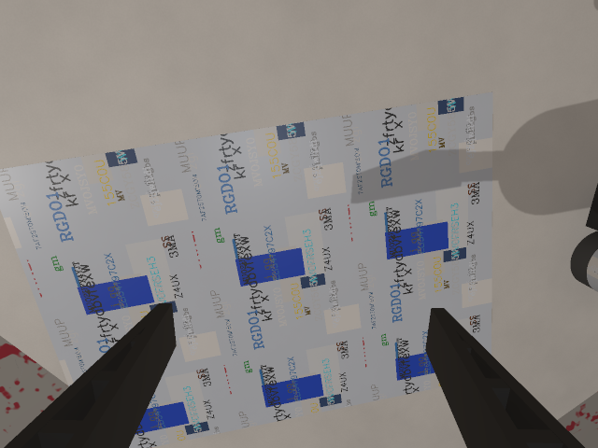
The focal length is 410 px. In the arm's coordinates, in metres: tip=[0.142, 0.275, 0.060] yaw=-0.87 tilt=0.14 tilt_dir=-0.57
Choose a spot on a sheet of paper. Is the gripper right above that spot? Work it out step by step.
Sheet of paper: at (267, 259)
Going straight down, the gripper lands at: (276, 221)
Gap right in the image ≈ -0.005 m
Gap up in the image ≈ -0.025 m
Image right, in the arm's axes = (cos(yaw), sin(yaw)) = (cos(-0.87), sin(-0.87)) = (0.645, -0.764)
Image up, in the arm's axes = (-sin(yaw), cos(yaw)) = (0.764, 0.645)
Move = gap right × image right + gap up × image up = -0.005 × (0.645, -0.764) + (-0.025) × (0.764, 0.645) = (-0.022, -0.012) m
Goal = tip + move = (0.142, 0.275) + (-0.022, -0.012) = (0.120, 0.263) m
Distance to move = √((-0.022)² + (-0.012)²) = 0.025 m
Lined up (within 0.02 m)? 0.025 ≥ 0.02, so no
